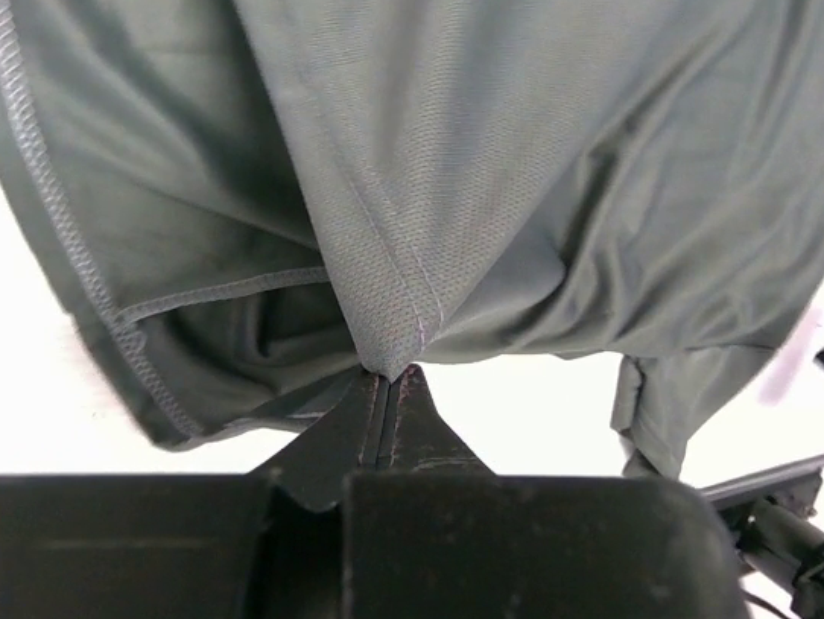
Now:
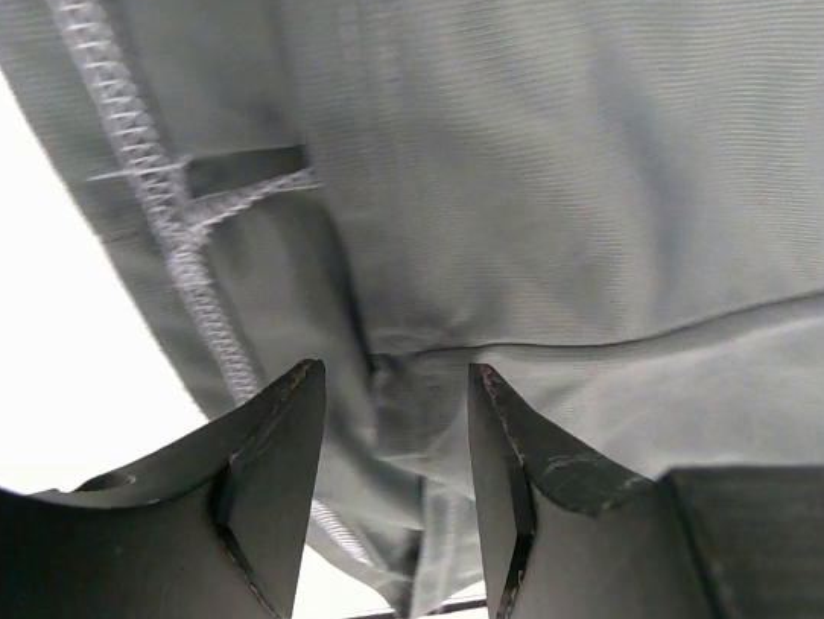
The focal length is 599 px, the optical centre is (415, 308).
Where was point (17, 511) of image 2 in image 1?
on the gripper
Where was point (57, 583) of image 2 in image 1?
on the gripper
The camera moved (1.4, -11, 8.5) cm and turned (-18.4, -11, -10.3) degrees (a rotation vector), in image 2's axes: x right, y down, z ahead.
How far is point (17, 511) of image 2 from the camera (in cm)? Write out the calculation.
In image 1: it moves with the camera, so can't triangulate
Estimated depth ≈ 4.2 cm
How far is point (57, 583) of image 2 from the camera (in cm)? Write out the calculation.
In image 1: it moves with the camera, so can't triangulate
Estimated depth ≈ 4.7 cm
